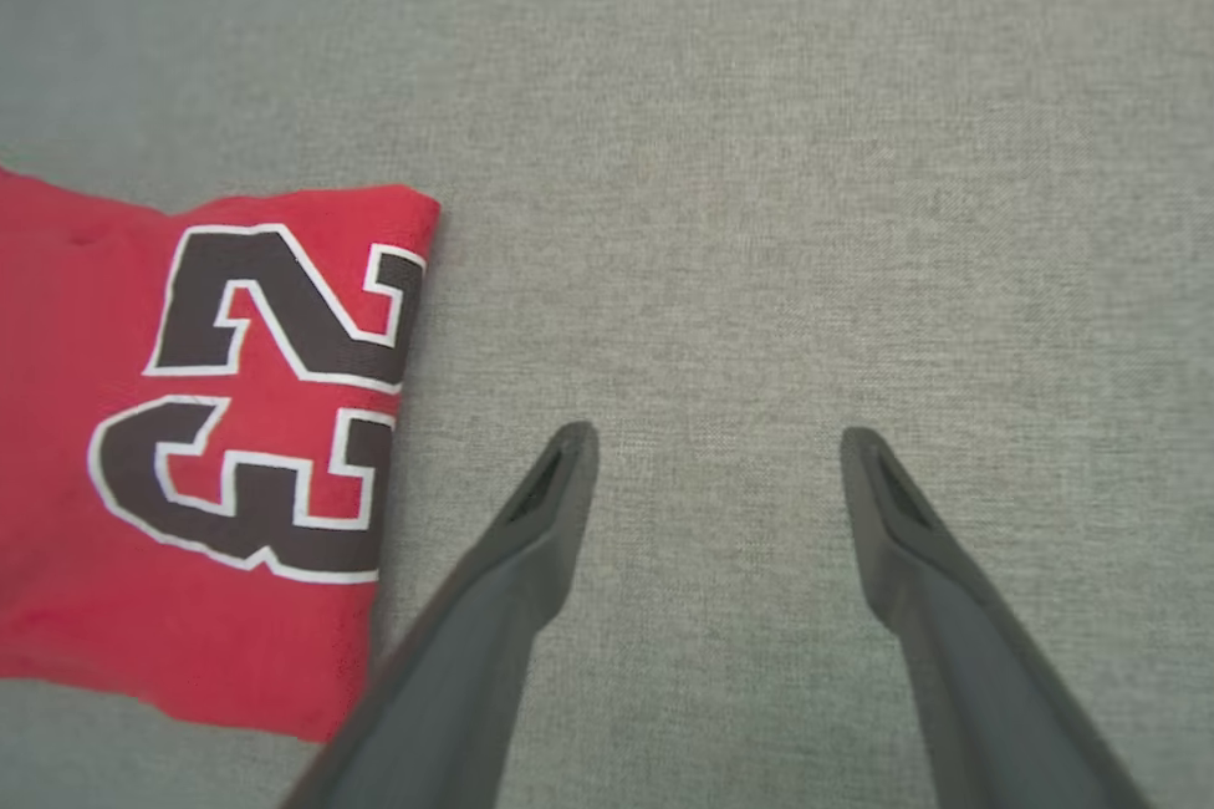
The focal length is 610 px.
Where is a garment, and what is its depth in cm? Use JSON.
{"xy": [151, 352], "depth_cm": 15.8}
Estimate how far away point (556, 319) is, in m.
0.171
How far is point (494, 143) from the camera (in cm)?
19.1
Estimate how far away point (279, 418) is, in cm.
15.0
